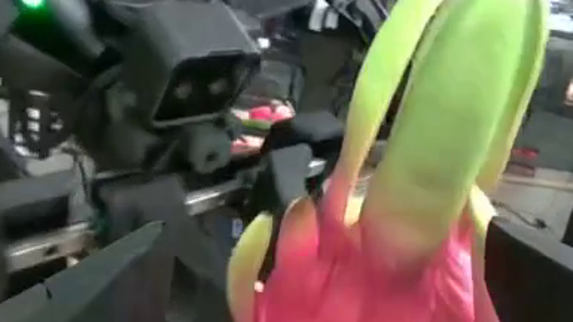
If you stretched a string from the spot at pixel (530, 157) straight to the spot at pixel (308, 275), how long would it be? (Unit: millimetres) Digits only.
5045

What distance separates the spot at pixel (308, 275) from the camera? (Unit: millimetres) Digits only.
131

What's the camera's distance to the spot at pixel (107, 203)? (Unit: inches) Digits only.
7.3

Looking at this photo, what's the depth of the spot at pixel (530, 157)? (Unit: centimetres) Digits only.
460.5

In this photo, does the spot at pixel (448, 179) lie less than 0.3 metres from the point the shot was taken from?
yes

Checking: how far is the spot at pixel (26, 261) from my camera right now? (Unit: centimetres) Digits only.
17.2

